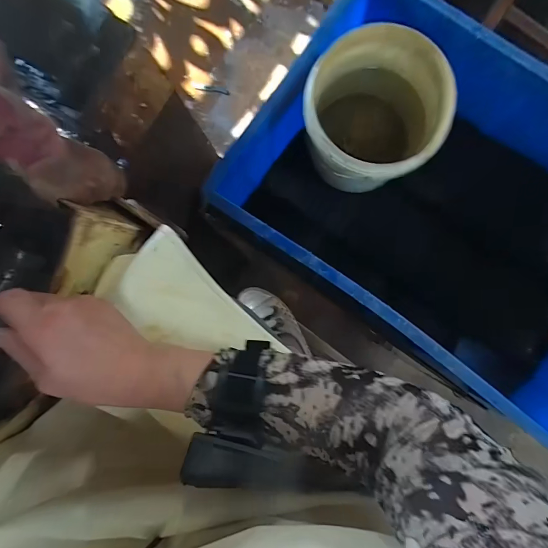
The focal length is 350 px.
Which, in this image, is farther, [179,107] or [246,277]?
[246,277]

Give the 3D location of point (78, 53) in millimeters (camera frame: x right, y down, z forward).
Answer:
(-279, -315, 494)

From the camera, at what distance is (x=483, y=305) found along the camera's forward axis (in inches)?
20.72

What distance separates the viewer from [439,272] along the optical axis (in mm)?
557

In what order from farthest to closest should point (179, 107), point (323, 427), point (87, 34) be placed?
1. point (179, 107)
2. point (87, 34)
3. point (323, 427)

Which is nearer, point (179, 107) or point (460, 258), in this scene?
point (460, 258)

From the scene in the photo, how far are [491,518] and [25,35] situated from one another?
0.66 metres

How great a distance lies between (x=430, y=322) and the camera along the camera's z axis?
21.21 inches

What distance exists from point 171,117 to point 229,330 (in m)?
0.62

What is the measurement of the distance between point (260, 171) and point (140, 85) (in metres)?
0.30

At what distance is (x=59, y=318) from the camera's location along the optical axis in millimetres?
254

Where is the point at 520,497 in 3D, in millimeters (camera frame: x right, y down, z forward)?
(116, 105, 163)

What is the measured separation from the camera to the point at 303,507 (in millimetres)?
275

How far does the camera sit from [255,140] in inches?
16.69

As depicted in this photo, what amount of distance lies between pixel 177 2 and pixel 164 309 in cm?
135.7

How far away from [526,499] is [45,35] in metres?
0.67

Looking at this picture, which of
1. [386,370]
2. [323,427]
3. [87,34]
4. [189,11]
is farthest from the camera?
[189,11]

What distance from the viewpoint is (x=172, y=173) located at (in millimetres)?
851

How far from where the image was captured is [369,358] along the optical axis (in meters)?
1.11

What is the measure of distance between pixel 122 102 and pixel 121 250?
31.6cm

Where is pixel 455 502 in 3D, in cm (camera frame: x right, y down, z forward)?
(8.8, 11.1, 16.8)

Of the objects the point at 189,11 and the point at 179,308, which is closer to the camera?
the point at 179,308

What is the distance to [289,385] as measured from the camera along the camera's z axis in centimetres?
25.5
